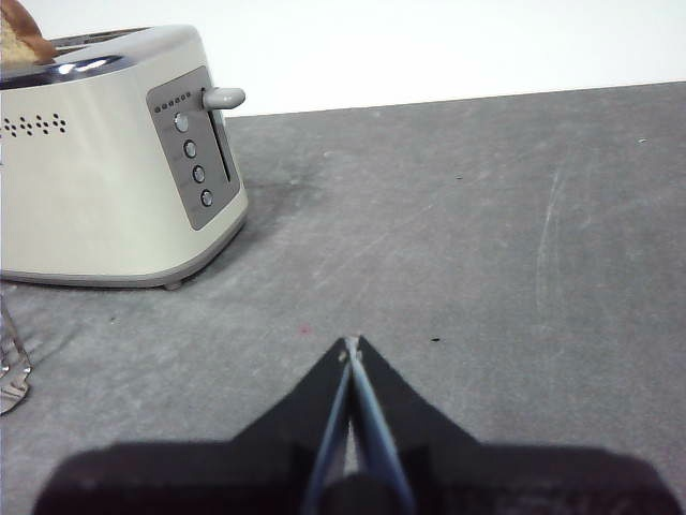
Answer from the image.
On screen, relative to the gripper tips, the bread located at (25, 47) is higher.
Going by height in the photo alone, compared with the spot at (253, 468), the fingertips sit higher.
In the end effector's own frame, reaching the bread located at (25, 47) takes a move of 221 mm left, 85 mm up and 251 mm forward.
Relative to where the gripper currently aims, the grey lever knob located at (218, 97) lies 103 mm left and 51 mm up.
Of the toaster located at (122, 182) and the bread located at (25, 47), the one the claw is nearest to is the toaster.
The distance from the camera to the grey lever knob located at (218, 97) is 375 mm.
